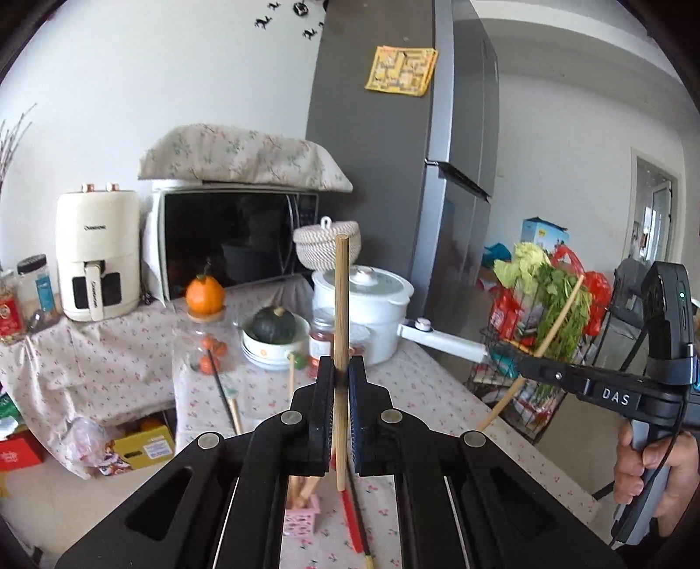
How much distance separates the camera from the surface at (x=402, y=441) (mm)?
68 mm
From the camera, how far is the surface at (x=321, y=235) (mm)?
607 mm
How far back from the lens is the surface at (x=240, y=261) (mm)?
656 mm
Work out which of the surface at (x=465, y=219) and the surface at (x=140, y=393) is closer to the camera.
the surface at (x=140, y=393)
